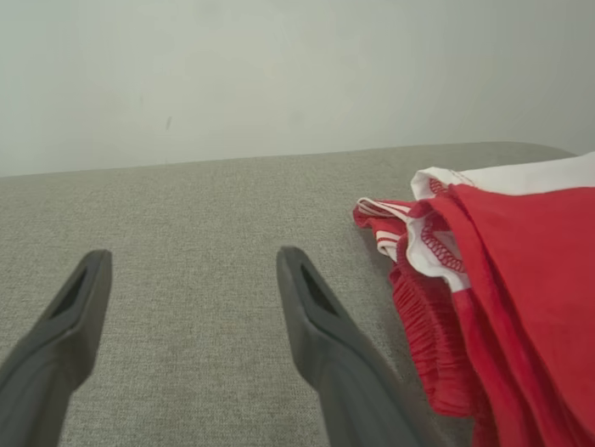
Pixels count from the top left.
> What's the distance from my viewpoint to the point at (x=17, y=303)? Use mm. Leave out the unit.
225
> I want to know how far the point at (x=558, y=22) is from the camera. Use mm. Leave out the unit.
558
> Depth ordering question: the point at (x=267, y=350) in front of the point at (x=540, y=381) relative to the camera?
No.
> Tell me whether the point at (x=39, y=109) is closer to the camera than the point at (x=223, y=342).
No.
